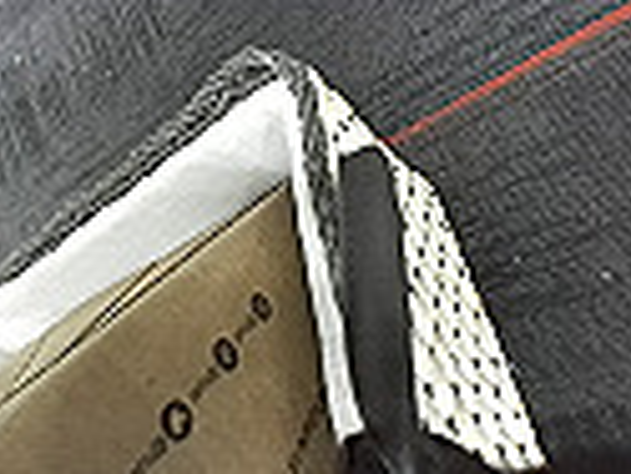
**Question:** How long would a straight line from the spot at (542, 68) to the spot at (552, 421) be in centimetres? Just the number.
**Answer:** 26.2

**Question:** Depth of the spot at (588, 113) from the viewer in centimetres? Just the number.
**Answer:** 30.7

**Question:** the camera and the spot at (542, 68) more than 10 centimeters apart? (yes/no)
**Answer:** yes

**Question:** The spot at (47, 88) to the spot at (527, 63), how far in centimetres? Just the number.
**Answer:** 57.1

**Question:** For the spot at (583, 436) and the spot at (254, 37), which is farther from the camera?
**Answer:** spot at (254, 37)

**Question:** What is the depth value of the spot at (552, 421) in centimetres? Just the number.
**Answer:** 32.5

